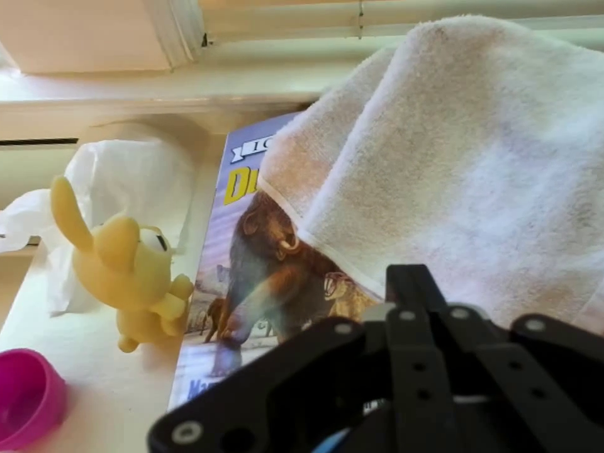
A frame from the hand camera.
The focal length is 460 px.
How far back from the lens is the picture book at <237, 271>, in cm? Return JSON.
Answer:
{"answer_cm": 28.1}
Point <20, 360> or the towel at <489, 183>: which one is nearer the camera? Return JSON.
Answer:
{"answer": "towel at <489, 183>"}
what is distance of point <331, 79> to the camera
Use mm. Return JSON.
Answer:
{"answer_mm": 356}
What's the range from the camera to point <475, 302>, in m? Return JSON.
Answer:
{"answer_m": 0.221}
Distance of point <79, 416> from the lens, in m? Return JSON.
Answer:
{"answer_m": 0.300}
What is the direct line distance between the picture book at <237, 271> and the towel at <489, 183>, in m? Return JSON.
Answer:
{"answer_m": 0.154}
